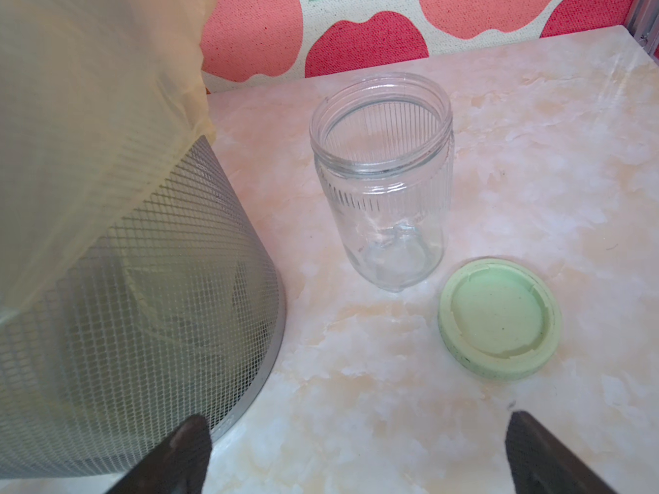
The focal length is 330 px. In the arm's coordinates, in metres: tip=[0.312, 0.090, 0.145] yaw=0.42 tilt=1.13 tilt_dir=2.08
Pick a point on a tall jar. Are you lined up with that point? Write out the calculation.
Tall jar: at (389, 184)
Spot straight below the gripper: (394, 479)
Gap right in the picture ~ 0.014 m
Gap up in the picture ~ 0.110 m
Picture right, in the arm's axes = (cos(yaw), sin(yaw)) = (cos(0.42), sin(0.42)) = (0.913, 0.408)
Picture up, in the arm's axes = (-sin(yaw), cos(yaw)) = (-0.408, 0.913)
Move = gap right * picture right + gap up * picture up = 0.014 * (0.913, 0.408) + 0.110 * (-0.408, 0.913) = (-0.032, 0.106) m
New position = tip + move = (0.312, 0.090) + (-0.032, 0.106) = (0.280, 0.196) m
Length of the move = sqrt((-0.032)**2 + 0.106**2) = 0.111 m
Lined up (within 0.02 m)? 0.111 >= 0.02, so no
